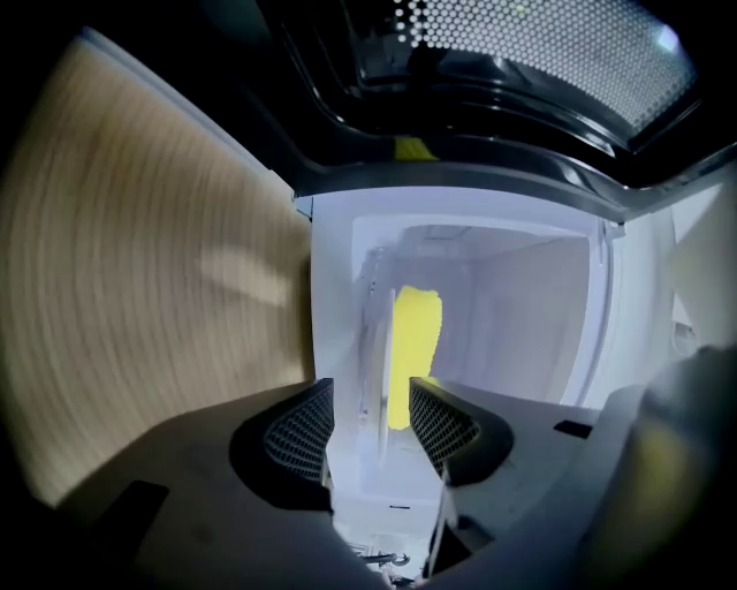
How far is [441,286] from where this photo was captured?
12.27 inches

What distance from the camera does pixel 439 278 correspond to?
1.019ft
